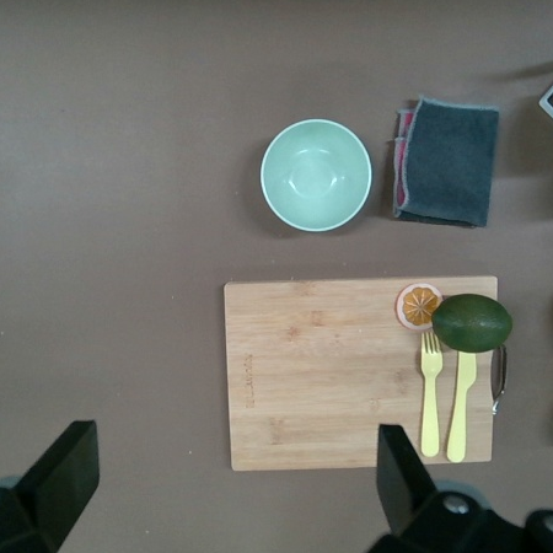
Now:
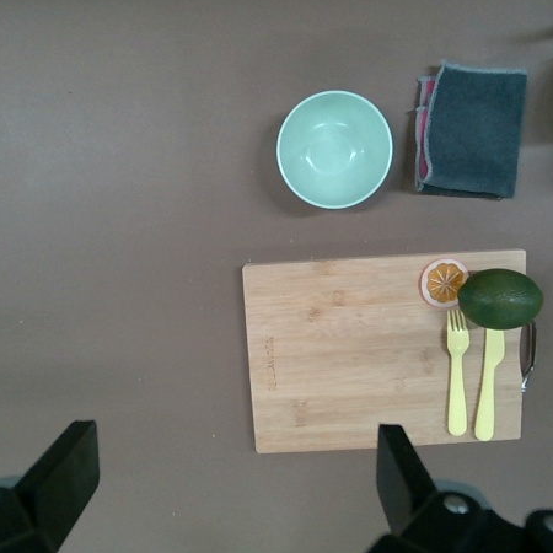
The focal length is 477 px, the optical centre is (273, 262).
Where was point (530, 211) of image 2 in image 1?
[501, 240]
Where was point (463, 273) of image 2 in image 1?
[438, 297]
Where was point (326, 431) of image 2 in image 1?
[301, 450]
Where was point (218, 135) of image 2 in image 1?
[205, 157]
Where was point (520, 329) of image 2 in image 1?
[491, 353]
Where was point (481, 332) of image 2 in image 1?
[453, 355]
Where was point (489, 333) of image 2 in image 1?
[462, 356]
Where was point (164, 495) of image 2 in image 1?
[138, 512]
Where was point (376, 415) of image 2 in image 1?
[352, 435]
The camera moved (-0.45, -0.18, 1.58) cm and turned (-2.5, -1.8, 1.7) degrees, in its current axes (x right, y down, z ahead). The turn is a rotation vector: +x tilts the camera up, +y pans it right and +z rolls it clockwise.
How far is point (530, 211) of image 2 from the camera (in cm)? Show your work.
In image 1: (501, 240)
Lens distortion: small
Without the rotation = (501, 240) rotated by (2.5, 1.8, -1.7) degrees = (519, 211)
Parallax in x = 519 - 530 = -11 px
Pixels from centre = 519 - 273 = 246 px
Depth = (focal length · move right - pixels from centre · move ahead) / parallax = (477 · (-0.45) - 246 · 1.58) / (-11) = (-214.65 - 388.68) / (-11) = -603.33 / (-11) = 54.8 cm
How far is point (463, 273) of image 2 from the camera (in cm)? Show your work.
In image 1: (438, 297)
Lens distortion: small
Without the rotation = (438, 297) rotated by (2.5, 1.8, -1.7) degrees = (455, 271)
Parallax in x = 455 - 463 = -8 px, too small to triangulate
Depth ≈ 54.5 cm
